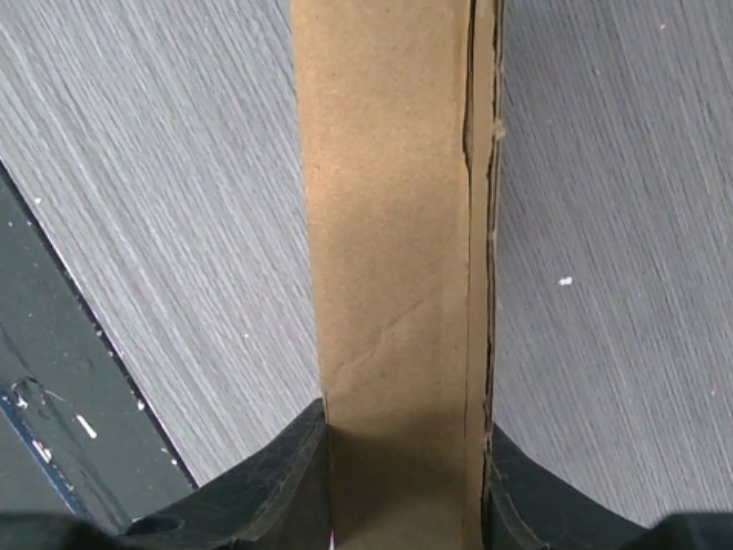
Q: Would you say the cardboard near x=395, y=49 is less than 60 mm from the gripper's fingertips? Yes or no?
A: No
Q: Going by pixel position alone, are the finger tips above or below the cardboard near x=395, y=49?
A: Below
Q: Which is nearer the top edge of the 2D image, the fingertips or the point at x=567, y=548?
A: The fingertips
